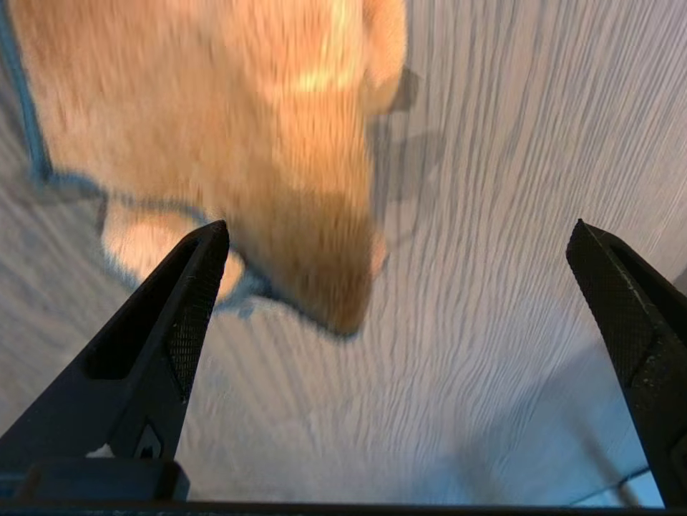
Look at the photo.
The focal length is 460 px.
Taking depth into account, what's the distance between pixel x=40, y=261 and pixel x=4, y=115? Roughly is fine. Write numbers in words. sixty-one millimetres
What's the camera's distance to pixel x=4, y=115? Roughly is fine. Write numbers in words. one hundred forty-six millimetres
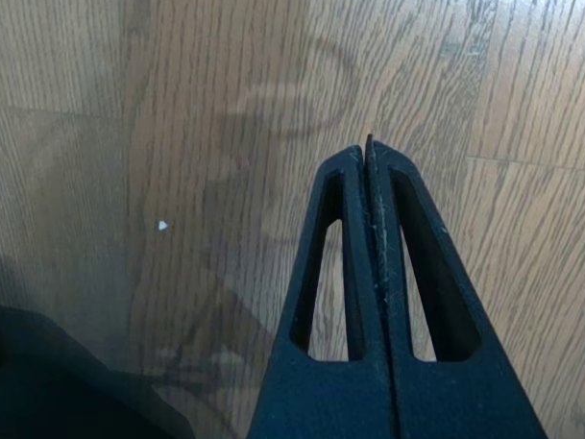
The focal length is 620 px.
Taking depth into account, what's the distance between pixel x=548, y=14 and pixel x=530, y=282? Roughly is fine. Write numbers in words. two hundred eight millimetres
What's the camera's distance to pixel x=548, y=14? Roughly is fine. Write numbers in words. four hundred four millimetres
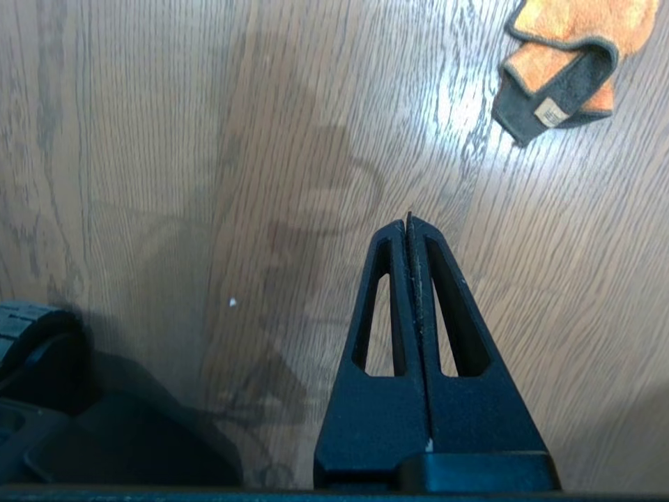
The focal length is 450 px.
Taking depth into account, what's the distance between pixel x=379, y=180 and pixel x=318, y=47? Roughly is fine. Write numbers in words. one hundred thirty-six millimetres
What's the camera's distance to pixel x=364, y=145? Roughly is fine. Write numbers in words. four hundred thirty-nine millimetres
